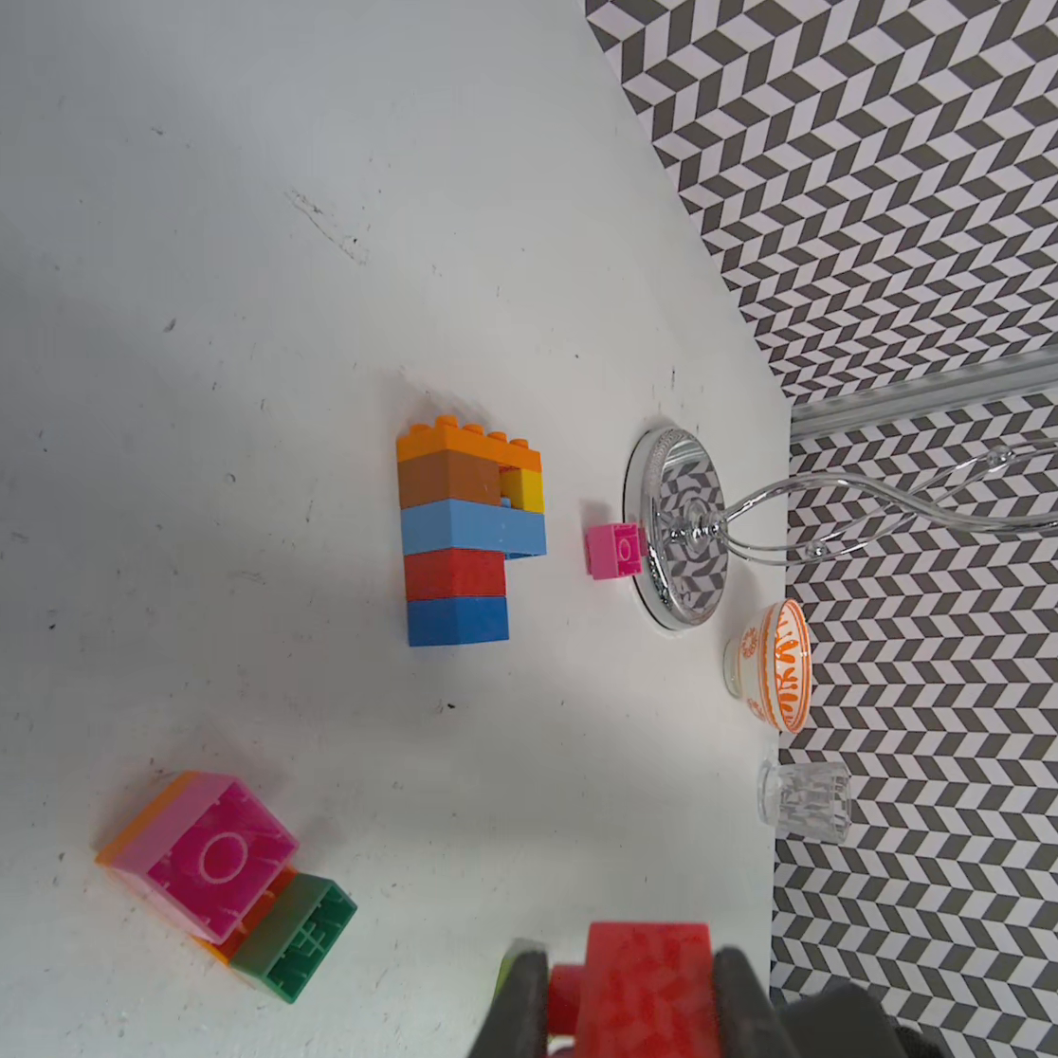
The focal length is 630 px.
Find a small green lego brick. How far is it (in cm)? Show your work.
Pixel: (291, 939)
Opposite edges: (268, 914), (325, 954)
Size in the image = √((325 - 268)² + (954 - 914)²) = 70 px
Actual size ≈ 2.3 cm
Distance from the camera = focal length × actual size / size in the image = 630 × 2.3 / 70 = 20.7 cm
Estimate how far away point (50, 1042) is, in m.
0.179
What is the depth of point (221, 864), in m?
0.197
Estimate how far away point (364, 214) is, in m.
0.289
